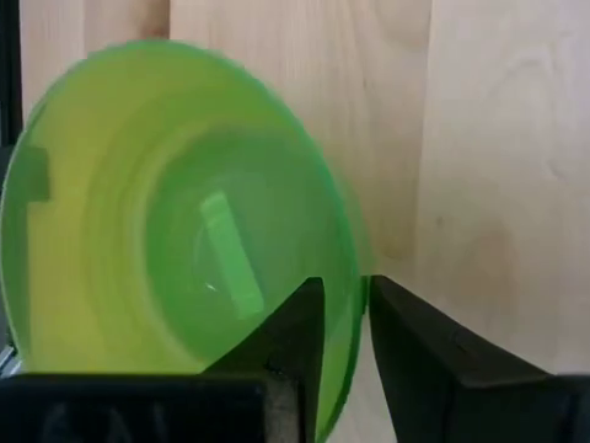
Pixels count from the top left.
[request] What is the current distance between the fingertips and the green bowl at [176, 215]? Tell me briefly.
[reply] roughly 7.2cm
